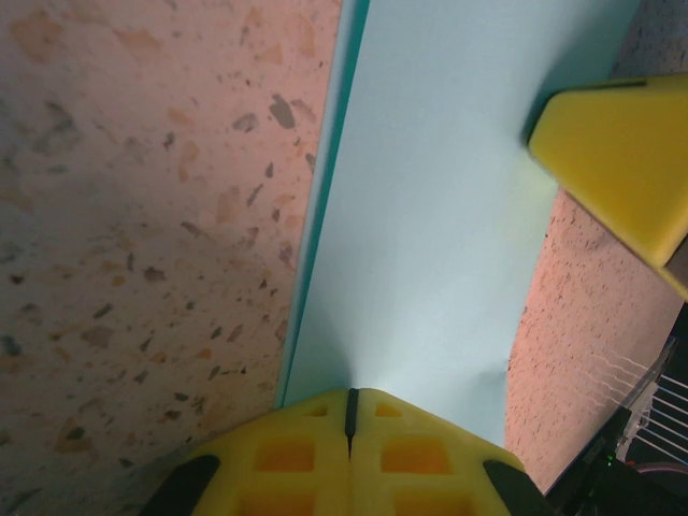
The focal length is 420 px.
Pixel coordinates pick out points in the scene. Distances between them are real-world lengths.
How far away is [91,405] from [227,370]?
2.0cm

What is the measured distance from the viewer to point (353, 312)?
84 millimetres

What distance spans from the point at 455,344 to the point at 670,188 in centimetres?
6.4

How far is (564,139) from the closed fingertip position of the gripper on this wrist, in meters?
0.079

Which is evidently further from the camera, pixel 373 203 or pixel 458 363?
pixel 458 363

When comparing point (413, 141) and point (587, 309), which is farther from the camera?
point (587, 309)

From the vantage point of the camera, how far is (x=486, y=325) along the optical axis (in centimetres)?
13.1

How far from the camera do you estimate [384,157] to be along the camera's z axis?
7.5cm

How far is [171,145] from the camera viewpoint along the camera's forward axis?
0.050 meters

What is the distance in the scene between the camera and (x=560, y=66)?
0.105m

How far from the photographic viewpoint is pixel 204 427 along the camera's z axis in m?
0.069

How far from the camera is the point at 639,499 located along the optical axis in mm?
341

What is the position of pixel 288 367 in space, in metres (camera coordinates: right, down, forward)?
(-0.010, 0.020, 0.077)

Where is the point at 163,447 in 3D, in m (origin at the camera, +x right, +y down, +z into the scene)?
(-0.028, 0.030, 0.065)

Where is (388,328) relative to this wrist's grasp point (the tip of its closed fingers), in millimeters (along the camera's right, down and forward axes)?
(9, -18, 2)

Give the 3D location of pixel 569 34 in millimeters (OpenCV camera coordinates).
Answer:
(55, -55, 102)

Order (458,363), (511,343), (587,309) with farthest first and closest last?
1. (587,309)
2. (511,343)
3. (458,363)

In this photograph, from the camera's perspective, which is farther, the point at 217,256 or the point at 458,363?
the point at 458,363

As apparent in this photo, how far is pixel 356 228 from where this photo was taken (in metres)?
0.076

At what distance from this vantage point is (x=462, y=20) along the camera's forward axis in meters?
0.075

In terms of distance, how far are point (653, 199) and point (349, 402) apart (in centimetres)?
7.3

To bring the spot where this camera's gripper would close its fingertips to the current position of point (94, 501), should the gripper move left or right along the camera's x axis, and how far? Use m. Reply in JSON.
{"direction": "left", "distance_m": 0.038}

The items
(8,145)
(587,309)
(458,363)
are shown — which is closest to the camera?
(8,145)

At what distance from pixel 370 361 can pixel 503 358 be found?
78mm

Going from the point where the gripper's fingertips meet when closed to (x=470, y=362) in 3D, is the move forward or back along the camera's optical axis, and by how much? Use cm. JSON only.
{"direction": "forward", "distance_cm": 4.0}

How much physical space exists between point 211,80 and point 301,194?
21 millimetres

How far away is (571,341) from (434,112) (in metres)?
0.174
